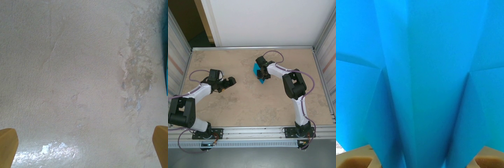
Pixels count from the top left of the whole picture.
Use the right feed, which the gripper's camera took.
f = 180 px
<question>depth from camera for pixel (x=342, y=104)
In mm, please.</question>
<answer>Estimated at 78 millimetres.</answer>
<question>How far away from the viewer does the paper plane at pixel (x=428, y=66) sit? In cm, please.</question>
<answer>Estimated at 5.6 centimetres.</answer>
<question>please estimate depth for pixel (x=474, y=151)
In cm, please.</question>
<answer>Roughly 6.1 centimetres.</answer>
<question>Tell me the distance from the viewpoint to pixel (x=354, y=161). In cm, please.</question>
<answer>7.3 centimetres or so.</answer>
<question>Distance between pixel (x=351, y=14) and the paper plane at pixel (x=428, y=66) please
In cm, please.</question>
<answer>Just about 3.5 centimetres.</answer>
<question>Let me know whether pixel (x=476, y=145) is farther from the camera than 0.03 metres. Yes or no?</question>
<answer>Yes.</answer>
